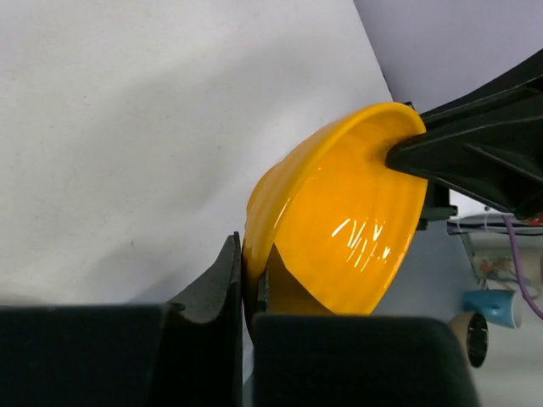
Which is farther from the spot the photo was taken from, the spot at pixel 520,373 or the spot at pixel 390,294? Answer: The spot at pixel 520,373
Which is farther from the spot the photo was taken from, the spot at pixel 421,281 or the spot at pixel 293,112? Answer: The spot at pixel 421,281
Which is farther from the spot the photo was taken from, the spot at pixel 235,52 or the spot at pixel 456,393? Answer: The spot at pixel 235,52
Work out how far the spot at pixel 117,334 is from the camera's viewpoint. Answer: 3.3cm
